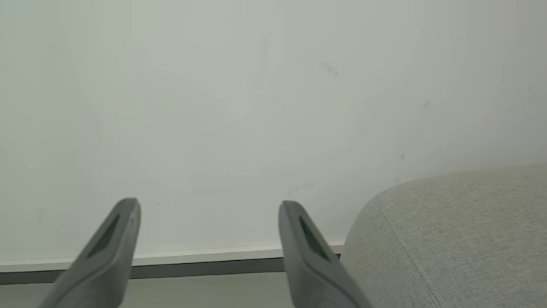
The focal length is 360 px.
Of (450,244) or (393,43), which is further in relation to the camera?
(393,43)

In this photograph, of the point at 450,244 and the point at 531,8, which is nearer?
the point at 450,244

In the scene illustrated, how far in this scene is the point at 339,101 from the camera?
2.108 ft

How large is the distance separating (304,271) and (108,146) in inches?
25.63

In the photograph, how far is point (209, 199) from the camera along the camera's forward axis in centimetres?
70.4

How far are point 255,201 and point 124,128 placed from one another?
29.0 cm

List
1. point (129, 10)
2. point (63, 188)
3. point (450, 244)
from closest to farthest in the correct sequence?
point (450, 244)
point (129, 10)
point (63, 188)

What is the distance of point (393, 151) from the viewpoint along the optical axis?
2.245ft

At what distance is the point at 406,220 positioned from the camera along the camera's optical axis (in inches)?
15.19

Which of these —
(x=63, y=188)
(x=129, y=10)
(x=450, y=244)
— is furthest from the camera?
(x=63, y=188)

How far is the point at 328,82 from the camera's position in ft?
2.061

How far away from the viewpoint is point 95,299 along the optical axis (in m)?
0.071

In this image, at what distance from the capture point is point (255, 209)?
71.9 centimetres

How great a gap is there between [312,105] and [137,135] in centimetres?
32.5

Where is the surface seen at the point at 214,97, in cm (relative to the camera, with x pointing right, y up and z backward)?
(-10.5, 9.9, -62.6)

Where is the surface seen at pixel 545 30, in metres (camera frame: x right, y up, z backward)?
(0.412, 0.187, -0.612)

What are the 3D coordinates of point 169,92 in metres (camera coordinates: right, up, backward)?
(-0.184, 0.109, -0.617)

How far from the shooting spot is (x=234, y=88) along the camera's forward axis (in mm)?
622

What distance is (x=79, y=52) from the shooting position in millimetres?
581

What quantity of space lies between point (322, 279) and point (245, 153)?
593mm

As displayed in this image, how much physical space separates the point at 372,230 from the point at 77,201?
591mm

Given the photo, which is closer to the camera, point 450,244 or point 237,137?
point 450,244

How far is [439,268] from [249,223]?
1.501 ft
